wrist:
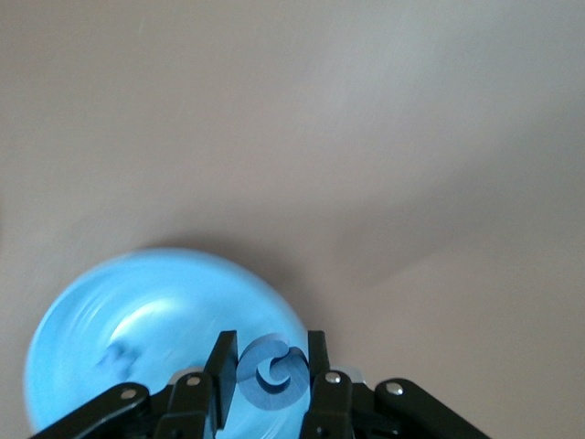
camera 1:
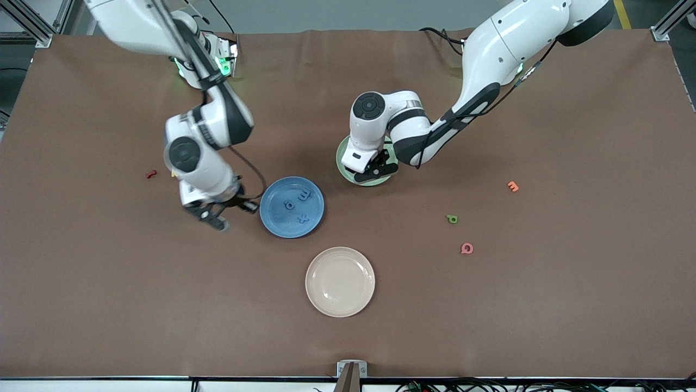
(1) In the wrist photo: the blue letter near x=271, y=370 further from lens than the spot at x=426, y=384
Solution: no
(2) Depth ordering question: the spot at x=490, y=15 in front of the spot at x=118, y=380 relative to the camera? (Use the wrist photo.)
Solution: yes
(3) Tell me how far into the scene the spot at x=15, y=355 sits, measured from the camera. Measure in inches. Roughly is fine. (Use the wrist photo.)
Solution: approximately 10 inches
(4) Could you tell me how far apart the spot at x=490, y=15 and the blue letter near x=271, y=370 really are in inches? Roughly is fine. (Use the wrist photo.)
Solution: approximately 10 inches
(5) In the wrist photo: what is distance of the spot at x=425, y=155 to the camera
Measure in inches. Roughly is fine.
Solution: approximately 9 inches
